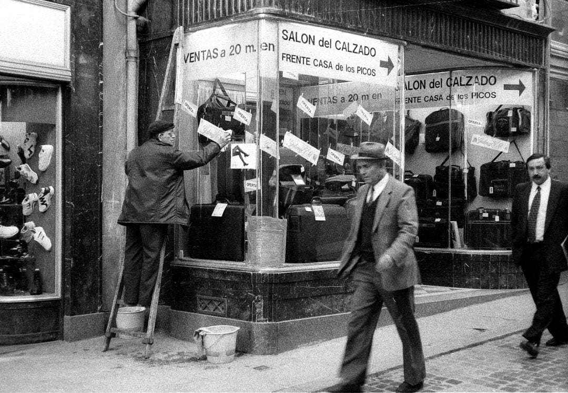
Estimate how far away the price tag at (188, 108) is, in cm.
775.4
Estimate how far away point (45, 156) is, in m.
7.410
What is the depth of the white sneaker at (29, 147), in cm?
743.8
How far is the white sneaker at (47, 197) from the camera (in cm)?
742.2
